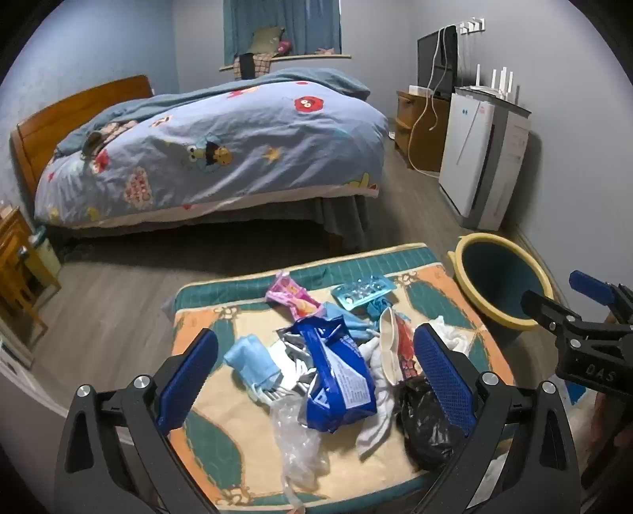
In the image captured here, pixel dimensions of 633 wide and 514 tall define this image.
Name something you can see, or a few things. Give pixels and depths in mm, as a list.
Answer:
- blue wrapper (340, 375): 234 mm

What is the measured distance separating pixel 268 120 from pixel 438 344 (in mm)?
639

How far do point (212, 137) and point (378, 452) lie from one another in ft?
2.554

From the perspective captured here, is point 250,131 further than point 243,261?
No

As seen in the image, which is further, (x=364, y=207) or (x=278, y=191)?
(x=364, y=207)

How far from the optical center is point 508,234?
88.2cm

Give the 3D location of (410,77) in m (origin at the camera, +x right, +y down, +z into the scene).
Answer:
(1.140, -2.237, 2.171)

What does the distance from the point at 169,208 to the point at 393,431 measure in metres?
0.827

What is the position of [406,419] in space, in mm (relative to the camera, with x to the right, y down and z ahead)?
(101, 177, 218)

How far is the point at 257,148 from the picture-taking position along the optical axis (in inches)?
22.68

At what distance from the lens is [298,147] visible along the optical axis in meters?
0.547

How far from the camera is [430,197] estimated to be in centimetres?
114.0

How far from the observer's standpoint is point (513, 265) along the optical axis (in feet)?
1.487

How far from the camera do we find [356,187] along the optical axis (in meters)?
0.550

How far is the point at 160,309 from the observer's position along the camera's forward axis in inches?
26.26

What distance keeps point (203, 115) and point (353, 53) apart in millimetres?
2629

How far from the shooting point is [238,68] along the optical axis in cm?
217.3

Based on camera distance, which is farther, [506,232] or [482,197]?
[506,232]
